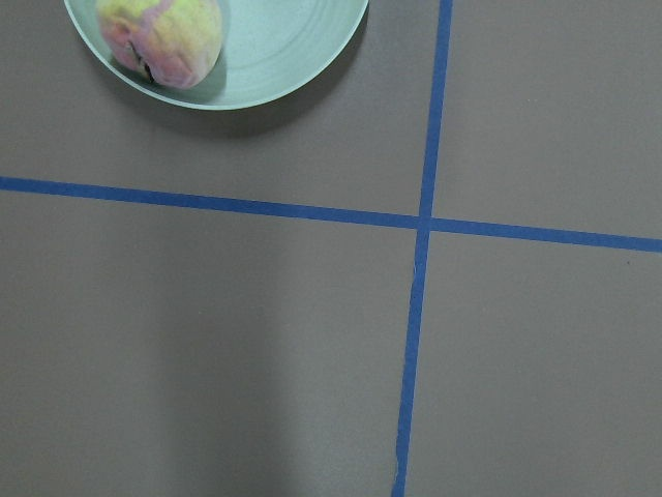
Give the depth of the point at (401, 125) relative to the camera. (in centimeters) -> It's 37.3 cm away.
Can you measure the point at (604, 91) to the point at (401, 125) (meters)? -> About 0.164 m.
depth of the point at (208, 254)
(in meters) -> It's roughly 0.372 m from the lens.
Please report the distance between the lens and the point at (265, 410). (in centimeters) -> 37.7 cm, roughly.
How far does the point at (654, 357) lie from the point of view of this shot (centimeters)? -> 38.5 cm or so.
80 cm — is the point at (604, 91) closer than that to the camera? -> yep
